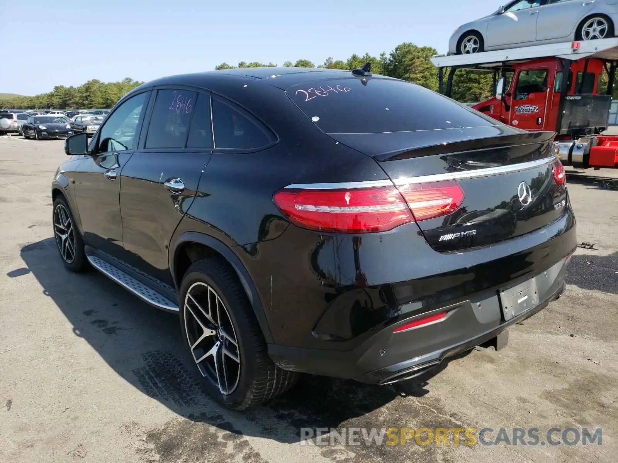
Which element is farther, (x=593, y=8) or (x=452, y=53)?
(x=452, y=53)

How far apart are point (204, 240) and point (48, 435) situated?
1.29 metres

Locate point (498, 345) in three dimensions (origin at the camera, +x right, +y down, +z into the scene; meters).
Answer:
(0.95, 0.58, 2.47)

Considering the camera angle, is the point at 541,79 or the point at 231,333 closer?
the point at 231,333

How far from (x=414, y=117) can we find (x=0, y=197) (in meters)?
9.49

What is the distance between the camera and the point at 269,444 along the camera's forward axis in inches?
96.1

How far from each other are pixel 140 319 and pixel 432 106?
2.73 metres

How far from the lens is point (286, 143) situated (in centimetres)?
234

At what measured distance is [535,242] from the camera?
2398mm

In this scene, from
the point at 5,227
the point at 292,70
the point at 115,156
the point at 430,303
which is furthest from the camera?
the point at 5,227

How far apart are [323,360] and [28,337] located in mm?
2628

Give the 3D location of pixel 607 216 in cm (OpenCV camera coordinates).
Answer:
(428, -21, 704)

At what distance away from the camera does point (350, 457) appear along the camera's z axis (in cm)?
232

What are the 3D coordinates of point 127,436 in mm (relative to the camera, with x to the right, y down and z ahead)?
(-932, 1056, 2525)

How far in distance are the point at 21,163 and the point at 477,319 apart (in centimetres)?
1789

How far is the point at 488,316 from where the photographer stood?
7.36ft

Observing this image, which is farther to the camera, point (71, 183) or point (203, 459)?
point (71, 183)

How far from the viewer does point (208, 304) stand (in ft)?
8.95

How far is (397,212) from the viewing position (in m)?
2.00

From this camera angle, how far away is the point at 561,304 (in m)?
4.06

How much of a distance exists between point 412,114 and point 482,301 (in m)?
1.09

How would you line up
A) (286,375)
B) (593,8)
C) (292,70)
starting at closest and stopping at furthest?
(286,375) < (292,70) < (593,8)

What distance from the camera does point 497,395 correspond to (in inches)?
109
